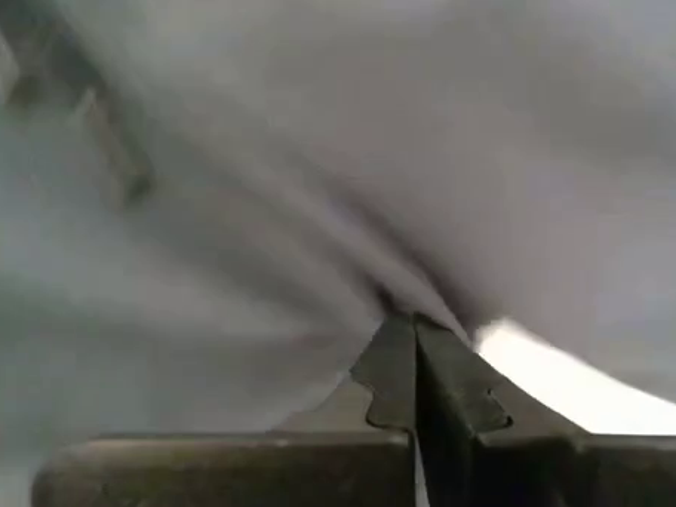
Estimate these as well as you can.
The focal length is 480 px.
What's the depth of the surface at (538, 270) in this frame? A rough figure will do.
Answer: 5 inches
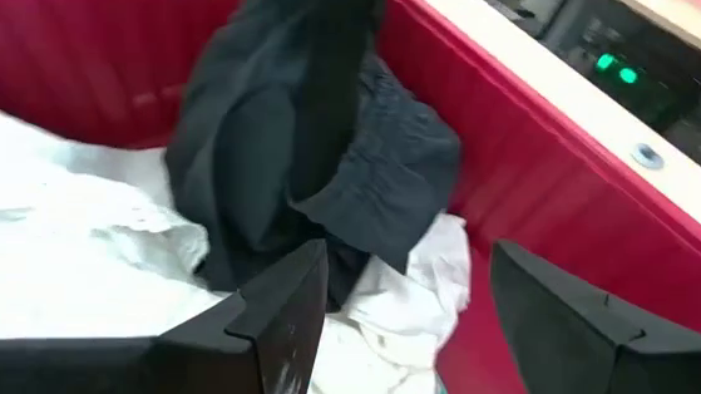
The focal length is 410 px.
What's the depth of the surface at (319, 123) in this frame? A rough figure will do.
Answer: 12 inches
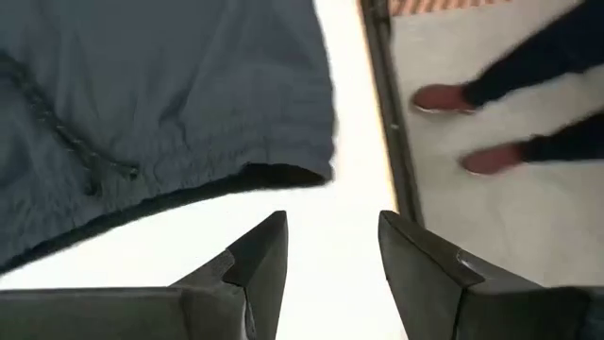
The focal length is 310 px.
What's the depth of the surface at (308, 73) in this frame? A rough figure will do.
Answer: 11 inches
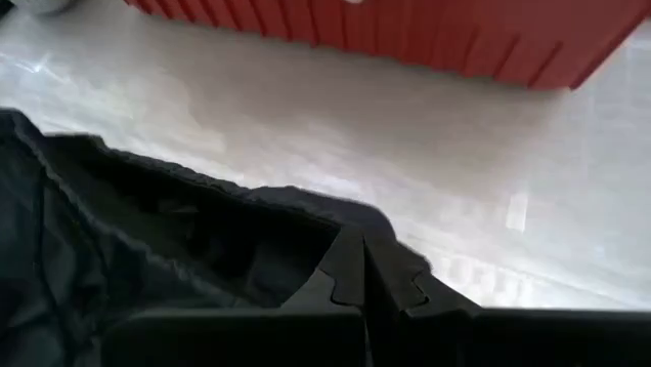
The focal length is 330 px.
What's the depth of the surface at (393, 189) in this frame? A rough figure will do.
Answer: 12 inches
